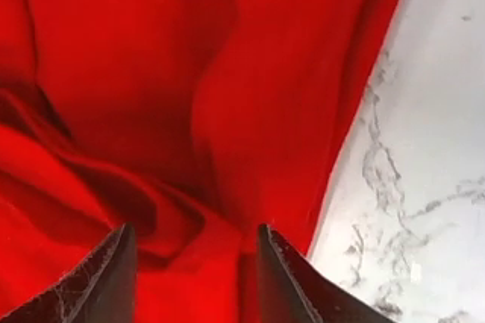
> Sideways adjustment for the red cloth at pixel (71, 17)? Use a full sentence.
Centering the tool tip on the red cloth calls for a sideways translation of 3.8 centimeters left.
> Advance the TCP 10 centimeters along its approach direction: would it remain short of the red cloth? Answer yes or no.
no
